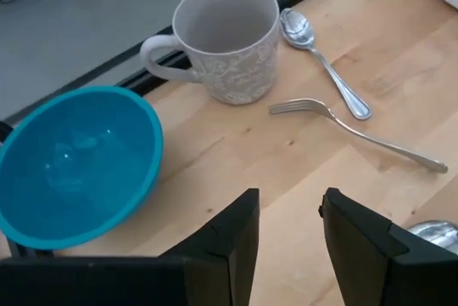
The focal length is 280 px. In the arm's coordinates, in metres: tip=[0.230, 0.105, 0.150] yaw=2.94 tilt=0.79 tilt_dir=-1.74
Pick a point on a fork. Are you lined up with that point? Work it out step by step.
Fork: at (359, 132)
Where the gripper would land if it went straight down: (286, 250)
Error right in the picture: about 0.083 m
Error up in the picture: about 0.121 m
Picture right, in the arm's axes = (cos(yaw), sin(yaw)) = (cos(2.94), sin(2.94)) = (-0.980, 0.200)
Picture up, in the arm's axes = (-sin(yaw), cos(yaw)) = (-0.200, -0.980)
Move = error right * picture right + error up * picture up = 0.083 * (-0.980, 0.200) + 0.121 * (-0.200, -0.980) = (-0.106, -0.102) m
New position = tip + move = (0.230, 0.105) + (-0.106, -0.102) = (0.124, 0.003) m
Distance to move = sqrt((-0.106)^2 + (-0.102)^2) = 0.147 m
Lined up (within 0.02 m)? 0.147 >= 0.02, so no
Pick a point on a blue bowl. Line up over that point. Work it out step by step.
Blue bowl: at (75, 166)
Where the gripper would land if it went straight down: (286, 250)
Error right in the picture: about -0.218 m
Error up in the picture: about 0.083 m
Picture right, in the arm's axes = (cos(yaw), sin(yaw)) = (cos(2.94), sin(2.94)) = (-0.980, 0.200)
Picture up, in the arm's axes = (-sin(yaw), cos(yaw)) = (-0.200, -0.980)
Move = error right * picture right + error up * picture up = -0.218 * (-0.980, 0.200) + 0.083 * (-0.200, -0.980) = (0.197, -0.125) m
New position = tip + move = (0.230, 0.105) + (0.197, -0.125) = (0.427, -0.020) m
Distance to move = sqrt(0.197^2 + (-0.125)^2) = 0.233 m
Already lined up (within 0.02 m)? 0.233 >= 0.02, so no
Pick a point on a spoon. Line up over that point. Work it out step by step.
Spoon: at (324, 59)
Where the gripper would land if it went straight down: (286, 250)
Error right in the picture: about 0.055 m
Error up in the picture: about 0.222 m
Picture right, in the arm's axes = (cos(yaw), sin(yaw)) = (cos(2.94), sin(2.94)) = (-0.980, 0.200)
Picture up, in the arm's axes = (-sin(yaw), cos(yaw)) = (-0.200, -0.980)
Move = error right * picture right + error up * picture up = 0.055 * (-0.980, 0.200) + 0.222 * (-0.200, -0.980) = (-0.098, -0.207) m
New position = tip + move = (0.230, 0.105) + (-0.098, -0.207) = (0.132, -0.102) m
Distance to move = sqrt((-0.098)^2 + (-0.207)^2) = 0.229 m
Already lined up (within 0.02 m)? 0.229 >= 0.02, so no
